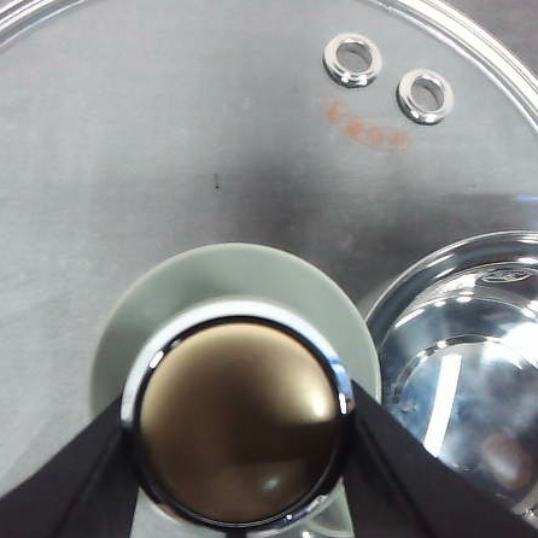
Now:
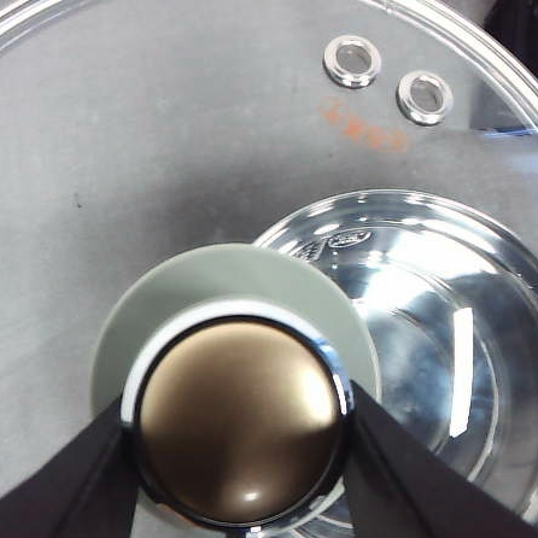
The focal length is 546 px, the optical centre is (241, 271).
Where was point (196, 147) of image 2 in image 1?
[339, 151]
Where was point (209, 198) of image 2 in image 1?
[343, 204]
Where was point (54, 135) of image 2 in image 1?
[204, 114]
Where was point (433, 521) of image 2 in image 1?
on the gripper
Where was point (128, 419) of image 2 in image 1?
on the gripper
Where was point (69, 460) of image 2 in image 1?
on the gripper
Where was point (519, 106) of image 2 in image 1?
moved
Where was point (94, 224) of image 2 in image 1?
[227, 207]
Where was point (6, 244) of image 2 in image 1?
[141, 209]
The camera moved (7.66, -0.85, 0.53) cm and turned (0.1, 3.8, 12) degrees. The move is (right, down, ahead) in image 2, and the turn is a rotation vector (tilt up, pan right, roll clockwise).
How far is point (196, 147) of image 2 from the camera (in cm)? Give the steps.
In image 1: (339, 151)
Lens distortion: small
Corrected for the turn = (339, 151) rotated by (-0.1, -3.8, -12) degrees = (276, 139)
Shift in x = 276 − 196 = 80 px
Pixels from centre = 276 − 241 = 35 px
Depth = (focal length × move right − pixels from centre × move ahead) / shift = (546 × 7.66 − 35 × 0.53) / 80 = (4182.36 − 18.55) / 80 = 4163.81 / 80 = 52.0 cm
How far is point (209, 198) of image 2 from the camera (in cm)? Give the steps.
In image 1: (343, 204)
Lens distortion: small
Corrected for the turn = (343, 204) rotated by (-0.1, -3.8, -12) degrees = (290, 190)
Shift in x = 290 − 209 = 81 px
Pixels from centre = 290 − 241 = 49 px
Depth = (focal length × move right − pixels from centre × move ahead) / shift = (546 × 7.66 − 49 × 0.53) / 81 = (4182.36 − 25.97) / 81 = 4156.39 / 81 = 51.3 cm
